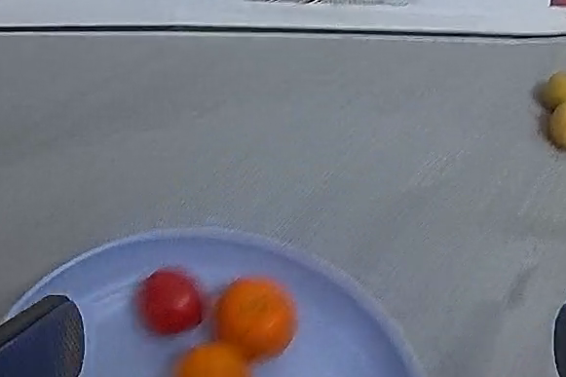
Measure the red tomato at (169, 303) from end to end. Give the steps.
Physical size ~ 3.0 cm
Endpoints: (159, 269), (179, 332)
Apparent size = sqrt((179 - 159)**2 + (332 - 269)**2) = 66 px
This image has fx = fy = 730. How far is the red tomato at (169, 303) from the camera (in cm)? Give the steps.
Distance from the camera = focal length * physical size / apparent size = 730 * 3.0 / 66 = 33.2 cm
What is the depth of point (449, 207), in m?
0.394
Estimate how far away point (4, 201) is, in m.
0.355
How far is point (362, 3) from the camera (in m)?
0.498
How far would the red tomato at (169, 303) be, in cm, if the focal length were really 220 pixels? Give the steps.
Distance from the camera = focal length * physical size / apparent size = 220 * 3.0 / 66 = 10.0 cm
